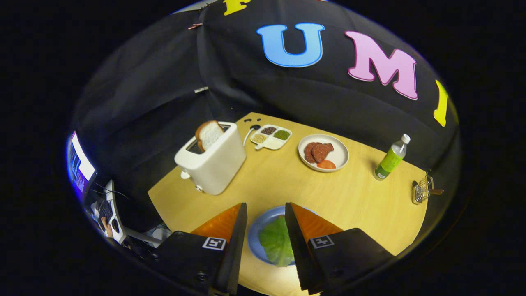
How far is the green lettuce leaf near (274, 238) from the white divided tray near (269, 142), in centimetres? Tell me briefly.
It comes to 42.1 centimeters.

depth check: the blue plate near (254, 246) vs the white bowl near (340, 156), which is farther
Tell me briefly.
The white bowl, it's more distant.

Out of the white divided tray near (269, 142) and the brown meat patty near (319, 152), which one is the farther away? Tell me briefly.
The white divided tray sits farther back.

